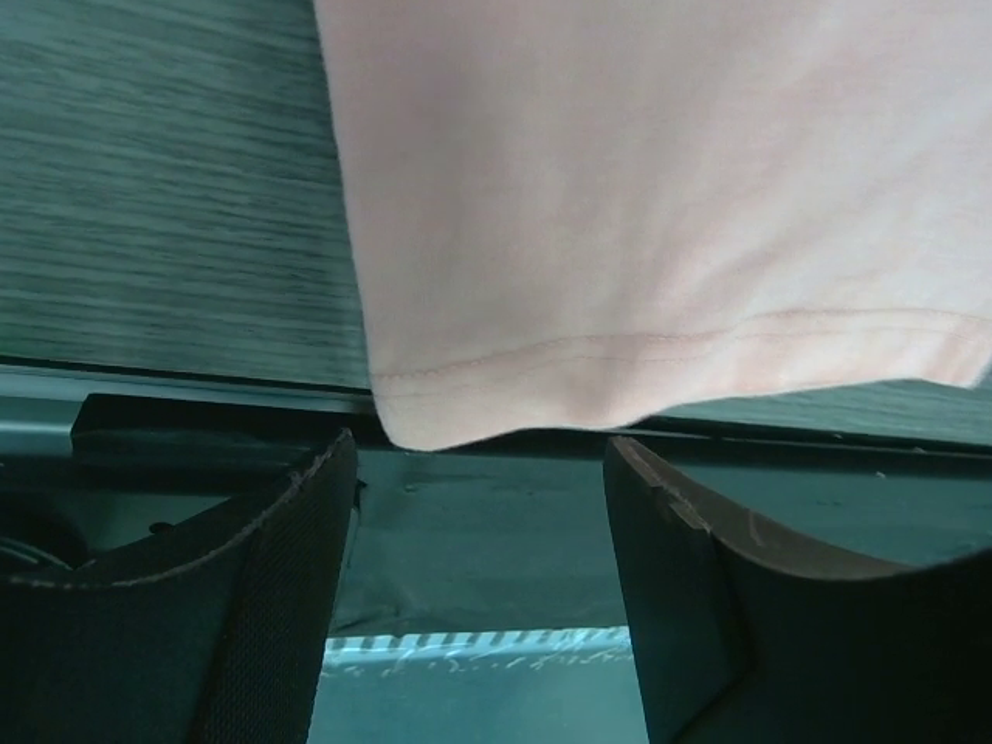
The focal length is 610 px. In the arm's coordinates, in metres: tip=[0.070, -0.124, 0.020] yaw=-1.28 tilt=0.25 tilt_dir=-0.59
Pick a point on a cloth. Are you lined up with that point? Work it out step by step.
Cloth: pixel (628, 210)
Where the gripper would land: (475, 416)
Gap right in the image ≈ 0.034 m
Gap up in the image ≈ 0.055 m
Image right, in the arm's axes = (cos(yaw), sin(yaw)) = (cos(-1.28), sin(-1.28)) = (0.287, -0.958)
Image up, in the arm's axes = (-sin(yaw), cos(yaw)) = (0.958, 0.287)
Move = gap right · image right + gap up · image up = 0.034 · (0.287, -0.958) + 0.055 · (0.958, 0.287) = (0.062, -0.017) m
New position = tip + move = (0.070, -0.124) + (0.062, -0.017) = (0.132, -0.141) m
Length of the move = √(0.062² + (-0.017)²) = 0.064 m
Lined up (within 0.02 m)? 0.064 ≥ 0.02, so no
